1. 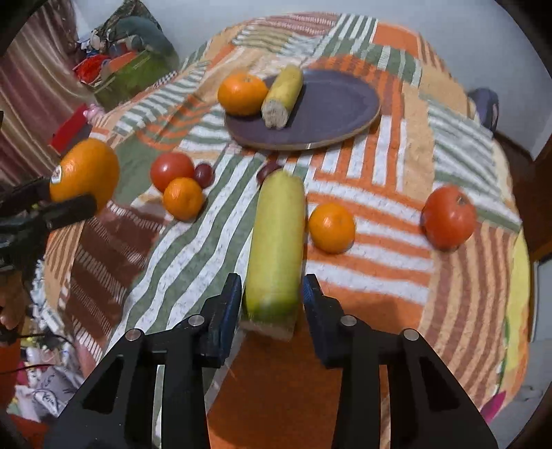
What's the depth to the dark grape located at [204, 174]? 19.6 cm.
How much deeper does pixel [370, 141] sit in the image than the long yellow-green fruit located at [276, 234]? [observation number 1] 5.8 cm.
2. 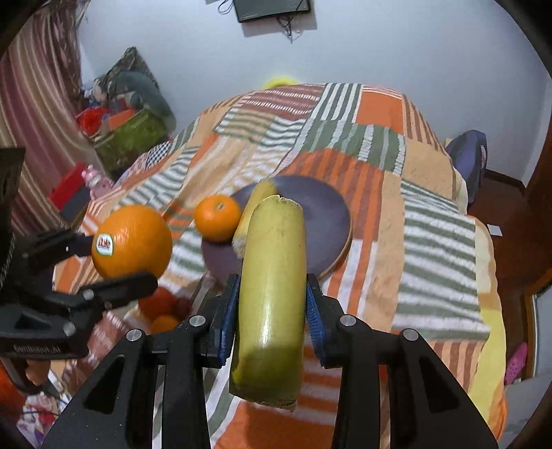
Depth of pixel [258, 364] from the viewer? 7.4 cm.
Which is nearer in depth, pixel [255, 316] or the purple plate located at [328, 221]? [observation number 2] Pixel [255, 316].
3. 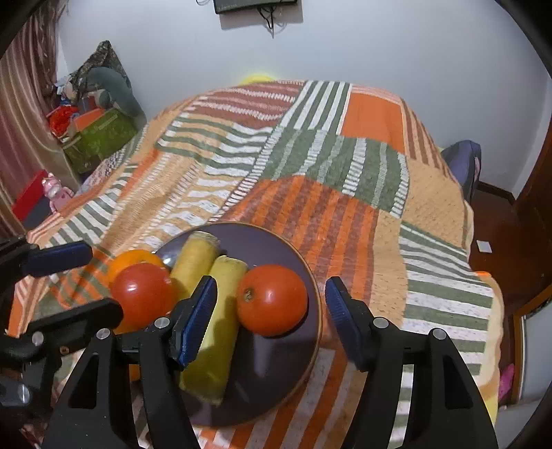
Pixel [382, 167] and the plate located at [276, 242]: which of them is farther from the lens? Pixel [382, 167].
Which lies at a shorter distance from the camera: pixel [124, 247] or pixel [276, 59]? Pixel [124, 247].
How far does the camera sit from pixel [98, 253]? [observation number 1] 18.3 cm.
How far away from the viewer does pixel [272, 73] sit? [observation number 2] 100.9 cm.
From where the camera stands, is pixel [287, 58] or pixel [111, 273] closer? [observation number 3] Pixel [111, 273].
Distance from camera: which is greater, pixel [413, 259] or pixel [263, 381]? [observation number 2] Pixel [413, 259].
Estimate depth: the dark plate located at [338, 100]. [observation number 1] 21.9 cm.
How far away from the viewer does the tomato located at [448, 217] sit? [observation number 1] 11.2 cm.
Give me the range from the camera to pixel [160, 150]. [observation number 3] 31.4 cm.
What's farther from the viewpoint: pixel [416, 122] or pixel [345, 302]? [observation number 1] Pixel [416, 122].
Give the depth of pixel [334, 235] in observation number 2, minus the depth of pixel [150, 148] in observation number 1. -3.6 cm.
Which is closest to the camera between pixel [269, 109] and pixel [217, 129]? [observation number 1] Pixel [269, 109].
